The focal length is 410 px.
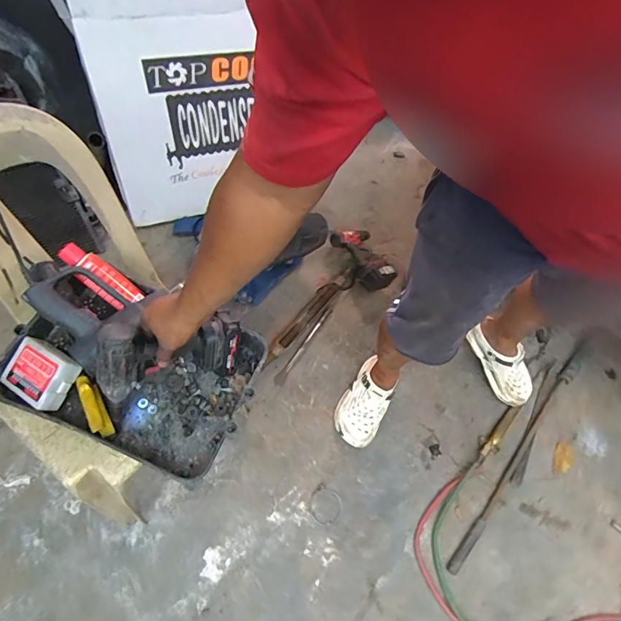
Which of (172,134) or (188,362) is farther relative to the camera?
(172,134)

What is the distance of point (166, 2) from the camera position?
42.65 inches

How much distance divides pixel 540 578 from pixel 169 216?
147.0cm

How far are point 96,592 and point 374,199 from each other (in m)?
1.43

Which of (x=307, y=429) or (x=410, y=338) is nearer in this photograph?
(x=410, y=338)

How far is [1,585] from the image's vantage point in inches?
35.00

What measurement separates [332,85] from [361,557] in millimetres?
1085

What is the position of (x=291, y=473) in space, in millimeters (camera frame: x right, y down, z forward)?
(-52, 438, 1109)

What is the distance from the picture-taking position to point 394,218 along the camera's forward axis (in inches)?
62.98

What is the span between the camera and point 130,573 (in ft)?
3.08

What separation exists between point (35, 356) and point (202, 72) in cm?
93.8

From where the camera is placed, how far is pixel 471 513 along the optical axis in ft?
3.65

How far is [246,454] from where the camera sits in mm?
1122

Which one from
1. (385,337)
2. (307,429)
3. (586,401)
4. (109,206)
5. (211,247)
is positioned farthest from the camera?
(586,401)

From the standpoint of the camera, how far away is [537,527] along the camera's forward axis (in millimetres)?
1121

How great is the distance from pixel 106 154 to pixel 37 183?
22.6cm

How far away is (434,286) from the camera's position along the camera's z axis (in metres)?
0.66

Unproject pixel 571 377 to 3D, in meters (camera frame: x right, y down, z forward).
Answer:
(0.838, 0.216, 1.329)

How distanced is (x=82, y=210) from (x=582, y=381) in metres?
1.67

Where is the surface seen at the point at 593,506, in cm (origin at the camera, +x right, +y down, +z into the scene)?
(79.3, 54.9, 116.0)

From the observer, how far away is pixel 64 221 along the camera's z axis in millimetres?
1225

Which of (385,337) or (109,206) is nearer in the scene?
(109,206)

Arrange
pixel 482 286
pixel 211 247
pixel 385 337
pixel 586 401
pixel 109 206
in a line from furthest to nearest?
pixel 586 401 → pixel 385 337 → pixel 109 206 → pixel 482 286 → pixel 211 247
